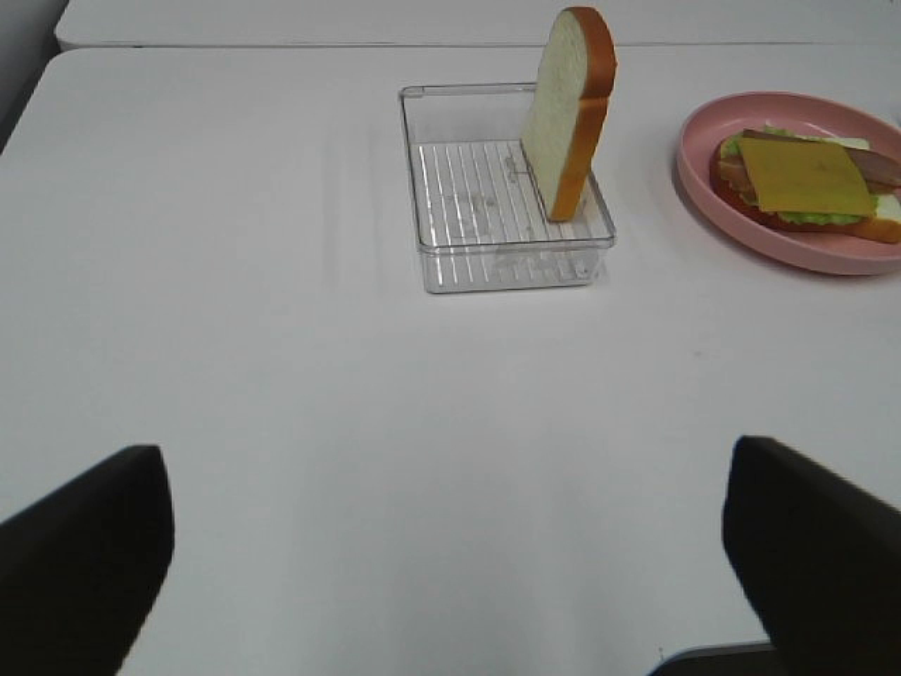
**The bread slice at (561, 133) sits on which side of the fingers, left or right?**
It's right for the bread slice at (561, 133).

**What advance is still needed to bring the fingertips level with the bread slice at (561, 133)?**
Approximately 405 millimetres.

